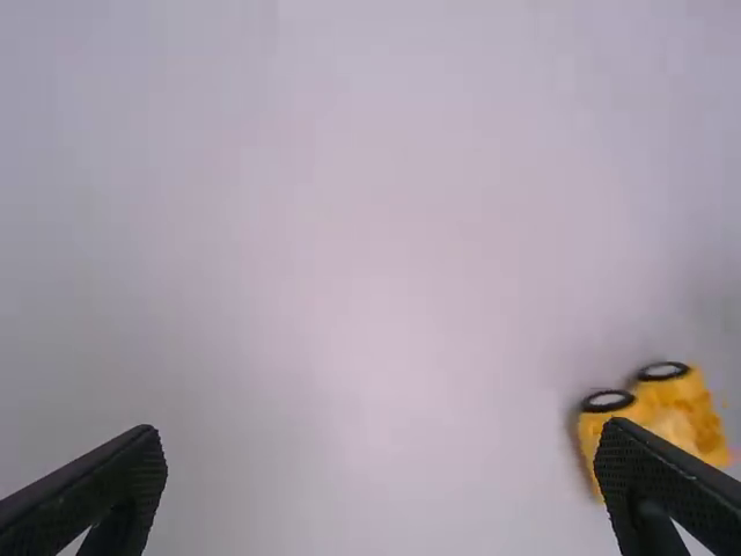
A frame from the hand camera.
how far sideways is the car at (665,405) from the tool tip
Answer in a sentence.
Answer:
The arm's lateral step to align the jaws with the car at (665,405) is 16.1 cm to the right.
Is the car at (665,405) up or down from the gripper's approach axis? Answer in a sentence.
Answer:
For pointing at the car at (665,405), the required vertical shift in the tool frame is down.
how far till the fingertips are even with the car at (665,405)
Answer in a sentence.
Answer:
Counting only the direction the gripper points, the car at (665,405) is ahead of the jaw tips by 12.7 cm.
